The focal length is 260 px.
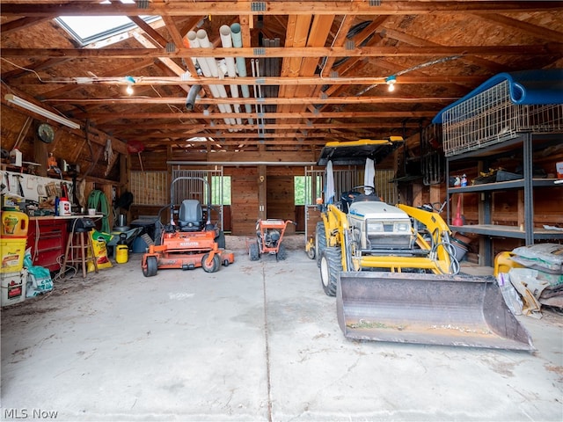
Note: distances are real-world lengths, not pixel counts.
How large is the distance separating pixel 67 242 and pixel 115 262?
99 centimetres

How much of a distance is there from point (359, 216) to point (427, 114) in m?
3.08

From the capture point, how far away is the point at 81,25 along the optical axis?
3.08m

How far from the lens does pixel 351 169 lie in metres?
7.26

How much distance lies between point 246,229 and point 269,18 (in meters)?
6.70

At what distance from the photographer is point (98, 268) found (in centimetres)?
432

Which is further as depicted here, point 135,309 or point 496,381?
point 135,309

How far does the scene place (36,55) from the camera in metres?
2.95

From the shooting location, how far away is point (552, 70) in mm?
2617

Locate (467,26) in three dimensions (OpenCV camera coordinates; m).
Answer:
(2.08, -2.06, 2.89)

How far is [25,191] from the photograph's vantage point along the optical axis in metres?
3.79

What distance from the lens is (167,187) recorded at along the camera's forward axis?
7484mm

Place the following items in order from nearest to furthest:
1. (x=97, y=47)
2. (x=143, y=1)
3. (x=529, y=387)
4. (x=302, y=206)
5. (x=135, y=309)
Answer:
(x=529, y=387), (x=143, y=1), (x=135, y=309), (x=97, y=47), (x=302, y=206)

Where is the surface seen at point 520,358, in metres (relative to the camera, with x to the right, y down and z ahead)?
(1.64, 1.01, 1.77)

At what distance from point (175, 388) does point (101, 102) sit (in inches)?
177

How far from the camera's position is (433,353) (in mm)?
1828

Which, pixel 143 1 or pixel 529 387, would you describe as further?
pixel 143 1

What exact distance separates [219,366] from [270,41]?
3464mm

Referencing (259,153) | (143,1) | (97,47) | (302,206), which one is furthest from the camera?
(302,206)

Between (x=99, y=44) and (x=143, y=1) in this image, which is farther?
(x=99, y=44)

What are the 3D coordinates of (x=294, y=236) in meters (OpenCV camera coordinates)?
(0.45, 0.91, 9.04)

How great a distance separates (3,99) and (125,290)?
306cm

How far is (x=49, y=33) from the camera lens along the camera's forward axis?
301 centimetres
